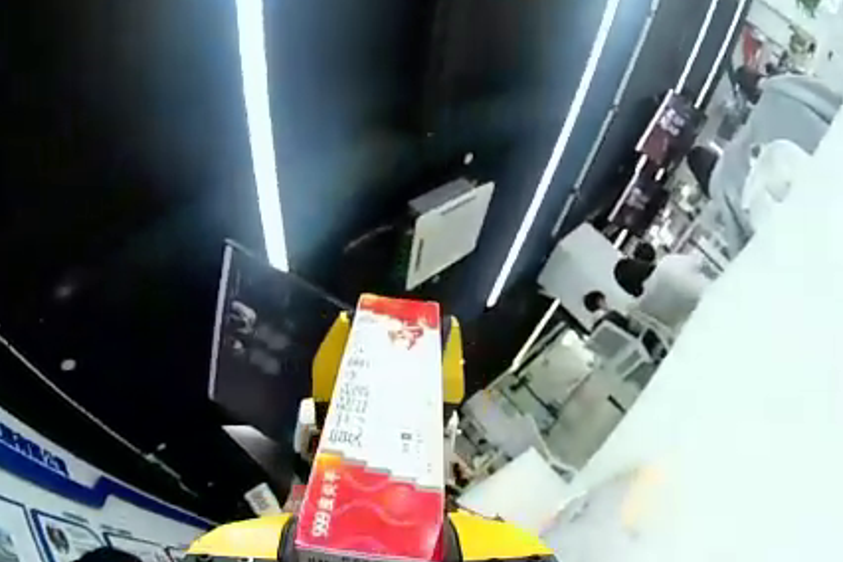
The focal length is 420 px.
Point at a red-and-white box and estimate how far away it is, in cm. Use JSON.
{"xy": [371, 515], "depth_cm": 10.8}
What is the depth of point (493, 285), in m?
4.993
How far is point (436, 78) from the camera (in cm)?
231.9
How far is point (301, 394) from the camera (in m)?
1.062
